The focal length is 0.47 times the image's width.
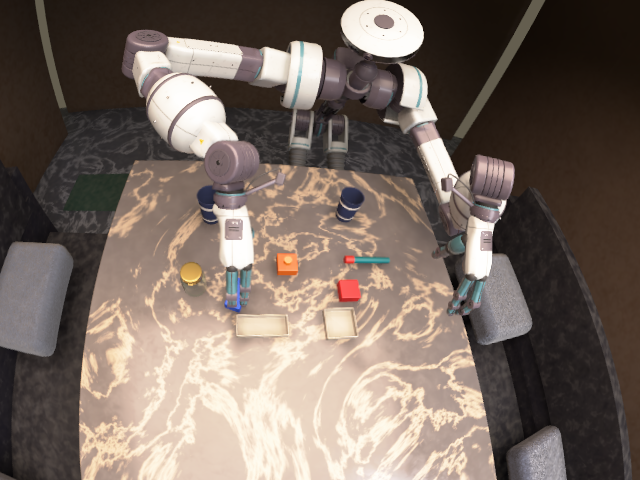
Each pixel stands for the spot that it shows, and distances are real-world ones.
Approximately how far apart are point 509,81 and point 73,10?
3.697 m

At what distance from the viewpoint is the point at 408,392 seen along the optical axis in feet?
2.476

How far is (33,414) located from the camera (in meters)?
0.667

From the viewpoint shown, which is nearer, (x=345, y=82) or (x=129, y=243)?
(x=129, y=243)

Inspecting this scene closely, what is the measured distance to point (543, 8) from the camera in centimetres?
136.5

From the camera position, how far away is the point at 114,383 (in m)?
0.579

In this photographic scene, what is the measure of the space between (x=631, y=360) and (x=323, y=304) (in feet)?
6.157

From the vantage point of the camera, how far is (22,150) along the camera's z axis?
4.253ft

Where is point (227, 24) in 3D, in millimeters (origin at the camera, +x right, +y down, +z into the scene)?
(-722, -1681, 1822)

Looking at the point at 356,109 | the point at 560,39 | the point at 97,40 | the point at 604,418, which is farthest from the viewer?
the point at 356,109

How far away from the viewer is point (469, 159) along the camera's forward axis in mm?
2542

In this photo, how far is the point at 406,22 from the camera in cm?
67.8

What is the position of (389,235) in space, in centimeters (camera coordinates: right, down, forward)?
(25.4, -1.6, 106.8)

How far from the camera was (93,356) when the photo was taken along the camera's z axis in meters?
0.596

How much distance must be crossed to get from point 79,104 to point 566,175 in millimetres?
4166

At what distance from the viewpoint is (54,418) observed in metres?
0.704

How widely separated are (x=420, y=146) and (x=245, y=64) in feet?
2.049

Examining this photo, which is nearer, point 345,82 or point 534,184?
point 345,82

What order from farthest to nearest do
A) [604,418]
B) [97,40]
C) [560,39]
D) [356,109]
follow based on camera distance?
1. [356,109]
2. [97,40]
3. [560,39]
4. [604,418]

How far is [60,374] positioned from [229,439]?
2.937 ft

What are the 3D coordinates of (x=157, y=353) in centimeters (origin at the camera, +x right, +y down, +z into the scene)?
(-42.5, 29.7, 66.0)

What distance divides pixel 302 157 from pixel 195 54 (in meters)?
0.763
